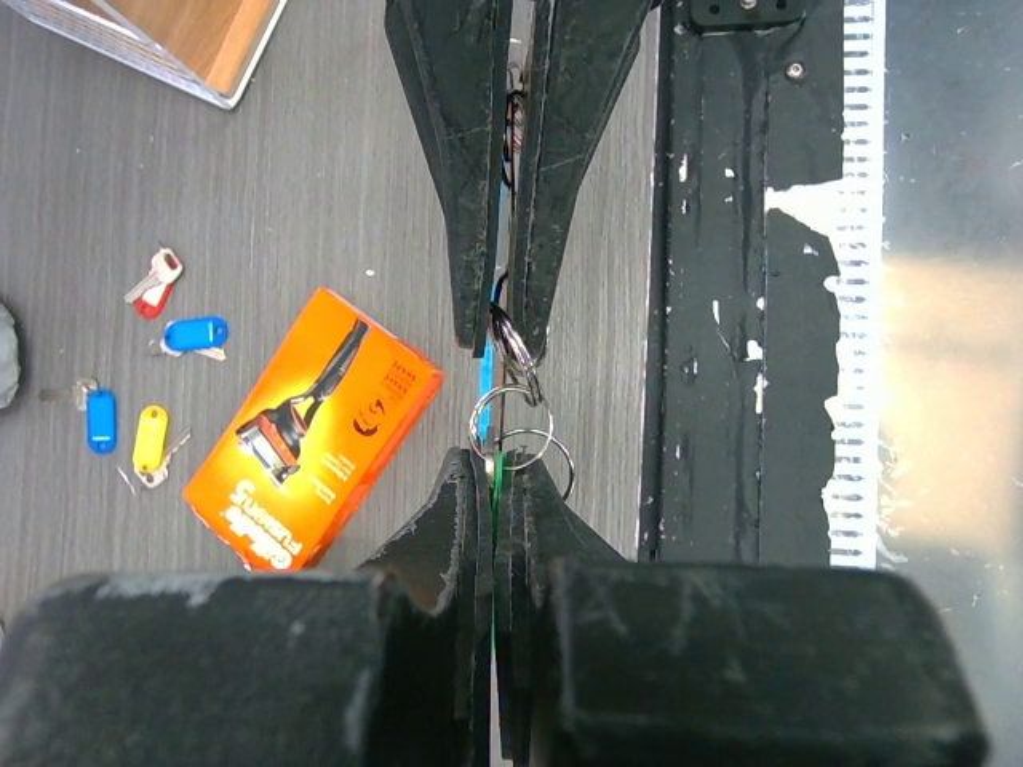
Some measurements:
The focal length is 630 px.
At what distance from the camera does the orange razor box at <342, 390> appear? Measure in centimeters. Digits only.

41.0

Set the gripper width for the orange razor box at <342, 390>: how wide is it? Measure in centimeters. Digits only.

10.2

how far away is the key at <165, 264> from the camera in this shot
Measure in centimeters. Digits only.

45.5

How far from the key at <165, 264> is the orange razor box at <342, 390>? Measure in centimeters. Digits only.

17.6

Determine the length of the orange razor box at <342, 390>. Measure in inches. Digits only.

7.1

